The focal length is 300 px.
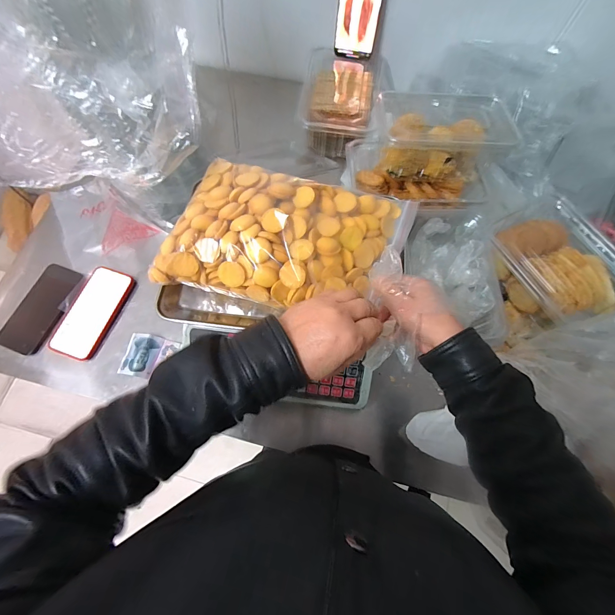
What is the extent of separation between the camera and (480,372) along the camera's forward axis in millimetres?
280

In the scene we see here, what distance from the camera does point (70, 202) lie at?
0.599 meters

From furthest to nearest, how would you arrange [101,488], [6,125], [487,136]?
[487,136] → [6,125] → [101,488]

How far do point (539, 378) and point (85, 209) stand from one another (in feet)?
2.649

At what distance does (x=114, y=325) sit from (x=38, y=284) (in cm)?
17.7

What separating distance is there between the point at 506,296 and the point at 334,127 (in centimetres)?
43.6

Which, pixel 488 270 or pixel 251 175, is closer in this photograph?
pixel 251 175

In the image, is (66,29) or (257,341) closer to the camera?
(257,341)

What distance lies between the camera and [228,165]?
1.316ft

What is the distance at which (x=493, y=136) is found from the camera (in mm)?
481

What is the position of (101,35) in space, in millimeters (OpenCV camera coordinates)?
(-231, -305, 334)

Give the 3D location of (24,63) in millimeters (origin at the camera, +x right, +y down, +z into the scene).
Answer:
(-308, -265, 325)

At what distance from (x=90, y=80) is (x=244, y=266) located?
0.274 meters

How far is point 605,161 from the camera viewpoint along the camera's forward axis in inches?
22.78

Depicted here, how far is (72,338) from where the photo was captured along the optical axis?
0.509 meters

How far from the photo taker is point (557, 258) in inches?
19.43

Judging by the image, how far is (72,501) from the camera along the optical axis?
196 mm

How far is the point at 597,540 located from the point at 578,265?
40.4 cm

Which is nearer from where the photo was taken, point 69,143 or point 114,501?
point 114,501

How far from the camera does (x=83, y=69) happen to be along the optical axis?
1.112ft

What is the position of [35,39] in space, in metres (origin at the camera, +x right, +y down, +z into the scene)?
(-0.289, -0.284, 0.316)

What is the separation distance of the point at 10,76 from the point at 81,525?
46.3 cm

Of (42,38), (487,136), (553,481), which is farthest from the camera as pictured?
(487,136)
